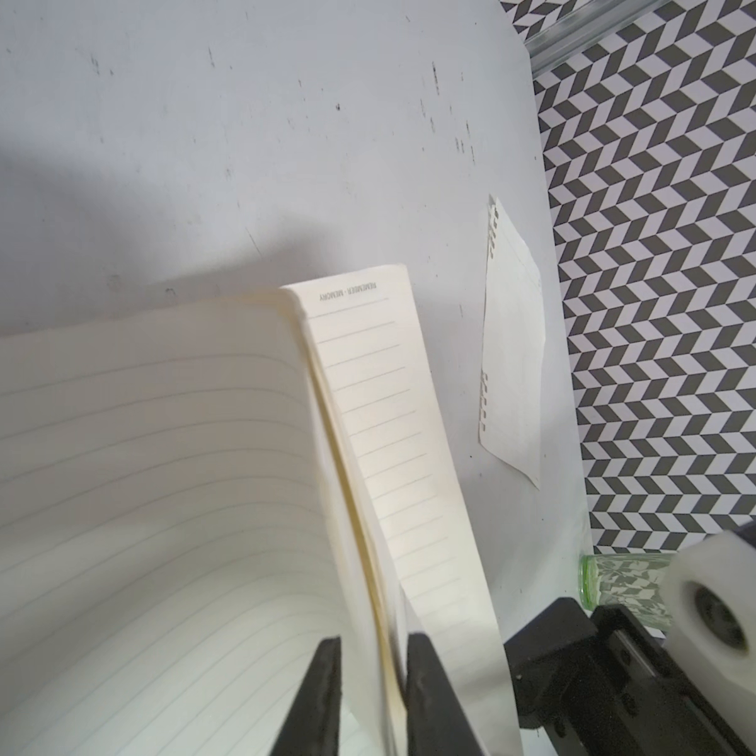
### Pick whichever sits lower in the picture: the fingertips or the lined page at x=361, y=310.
the fingertips

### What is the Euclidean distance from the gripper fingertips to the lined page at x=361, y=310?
about 13.1 centimetres

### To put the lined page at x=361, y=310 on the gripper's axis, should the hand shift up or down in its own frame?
up

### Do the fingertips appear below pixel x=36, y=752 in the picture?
no

